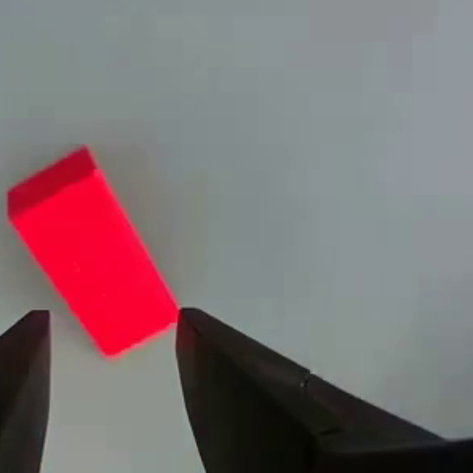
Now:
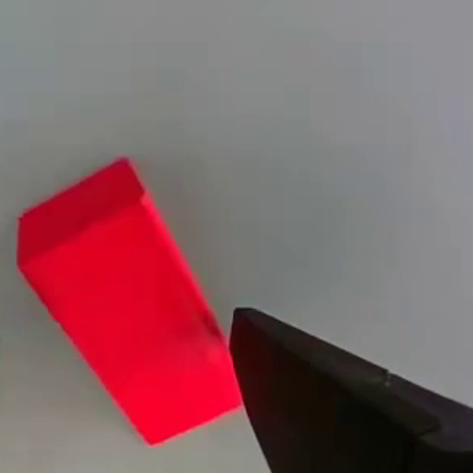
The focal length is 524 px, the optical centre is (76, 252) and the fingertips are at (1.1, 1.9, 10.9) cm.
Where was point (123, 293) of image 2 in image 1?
[87, 239]
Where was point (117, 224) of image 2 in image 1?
[81, 191]
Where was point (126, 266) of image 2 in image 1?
[87, 219]
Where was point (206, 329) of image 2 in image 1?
[149, 270]
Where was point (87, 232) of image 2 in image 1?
[59, 195]
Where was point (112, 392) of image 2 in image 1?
[80, 318]
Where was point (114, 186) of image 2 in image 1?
[78, 167]
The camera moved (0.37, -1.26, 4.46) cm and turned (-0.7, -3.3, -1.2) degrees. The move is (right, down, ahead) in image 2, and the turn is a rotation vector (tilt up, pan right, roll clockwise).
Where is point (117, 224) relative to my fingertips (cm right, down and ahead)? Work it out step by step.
Match in image 1: (81, 191)
Lens distortion: small
Without the rotation = (81, 191) rotated by (0.7, 3.3, 1.2) degrees = (113, 185)
Parallax in y = 185 - 224 = -39 px
Pixels from centre = 185 - 252 = -67 px
Depth = (focal length · move down - pixels from centre · move ahead) / parallax = (524 · (-1.26) - (-67) · 4.46) / (-39) = (-660.24 - (-298.82)) / (-39) = -361.42 / (-39) = 9.3 cm
Right of the camera = (x - centre x) · depth / focal length = (117 - 76) · 9.3 / 524 = 0.7 cm
Down from the camera = (y - centre y) · depth / focal length = (224 - 252) · 9.3 / 524 = -0.5 cm
Offset = (right, down, depth) - fingertips = (0.7, -0.5, 9.3) - (1.1, 1.9, 10.9) = (-0.4, -2.4, -1.6) cm
Would closing now pinch that exact spot? no
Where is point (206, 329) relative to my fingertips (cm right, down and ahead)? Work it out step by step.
Match in image 1: (149, 270)
Lens distortion: small
Without the rotation = (149, 270) rotated by (0.7, 3.3, 1.2) degrees = (180, 266)
Parallax in y = 266 - 329 = -63 px
Pixels from centre = 266 - 252 = 14 px
Depth = (focal length · move down - pixels from centre · move ahead) / parallax = (524 · (-1.26) - 14 · 4.46) / (-63) = (-660.24 - 62.44) / (-63) = -722.68 / (-63) = 11.5 cm
Right of the camera = (x - centre x) · depth / focal length = (206 - 76) · 11.5 / 524 = 2.9 cm
Down from the camera = (y - centre y) · depth / focal length = (329 - 252) · 11.5 / 524 = 1.7 cm
Offset = (right, down, depth) - fingertips = (2.9, 1.7, 11.5) - (1.1, 1.9, 10.9) = (1.8, -0.2, 0.6) cm
Would closing now pinch that exact spot? maybe
